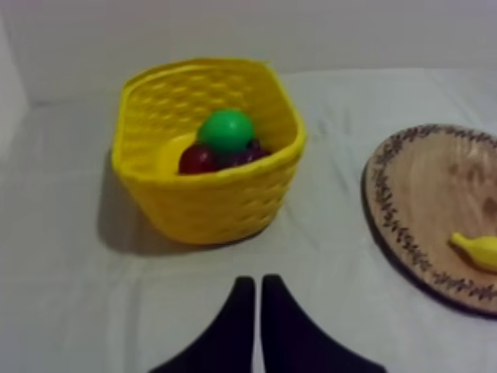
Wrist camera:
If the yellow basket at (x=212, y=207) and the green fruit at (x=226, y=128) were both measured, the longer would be the yellow basket.
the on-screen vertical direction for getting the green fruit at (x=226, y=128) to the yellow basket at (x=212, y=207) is down
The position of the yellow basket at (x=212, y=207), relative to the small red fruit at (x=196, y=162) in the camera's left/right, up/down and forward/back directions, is 2.6 centimetres right, 4.7 centimetres down and 8.3 centimetres back.
